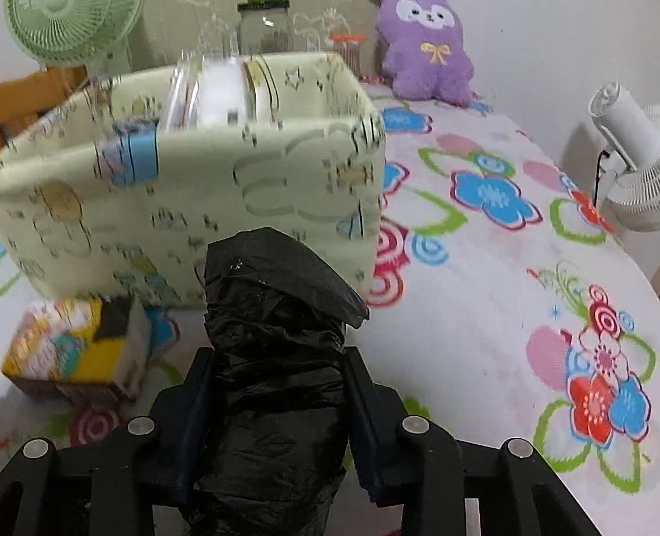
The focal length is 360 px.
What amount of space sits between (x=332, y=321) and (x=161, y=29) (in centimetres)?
63.9

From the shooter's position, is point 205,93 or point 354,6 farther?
point 354,6

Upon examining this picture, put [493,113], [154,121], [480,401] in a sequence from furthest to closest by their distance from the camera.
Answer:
[493,113], [154,121], [480,401]

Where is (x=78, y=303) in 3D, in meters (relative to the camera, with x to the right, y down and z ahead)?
(-0.124, 0.018, 0.146)

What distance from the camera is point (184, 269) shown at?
0.15 metres

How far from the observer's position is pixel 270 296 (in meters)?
0.09

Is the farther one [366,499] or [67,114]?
[67,114]

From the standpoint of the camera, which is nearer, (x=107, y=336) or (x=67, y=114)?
(x=107, y=336)

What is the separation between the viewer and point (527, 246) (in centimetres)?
22.3

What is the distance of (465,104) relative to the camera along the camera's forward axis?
0.45 meters

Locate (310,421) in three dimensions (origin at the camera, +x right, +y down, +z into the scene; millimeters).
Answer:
(-4, 41, 90)

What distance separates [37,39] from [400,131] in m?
0.48

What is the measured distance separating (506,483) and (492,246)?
0.602 ft

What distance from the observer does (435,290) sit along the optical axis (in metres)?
0.19

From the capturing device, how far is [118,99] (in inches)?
8.52

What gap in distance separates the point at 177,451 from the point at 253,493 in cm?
2.2

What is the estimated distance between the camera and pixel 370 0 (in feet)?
1.54

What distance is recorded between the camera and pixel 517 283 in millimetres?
196

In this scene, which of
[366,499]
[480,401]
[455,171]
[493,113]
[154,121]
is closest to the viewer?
[366,499]

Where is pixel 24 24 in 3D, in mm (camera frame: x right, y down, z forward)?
(-385, -331, 255)

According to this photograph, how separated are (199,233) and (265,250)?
5.5 cm

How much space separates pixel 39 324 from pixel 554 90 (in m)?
0.84

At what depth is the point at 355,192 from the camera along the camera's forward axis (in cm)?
13.2
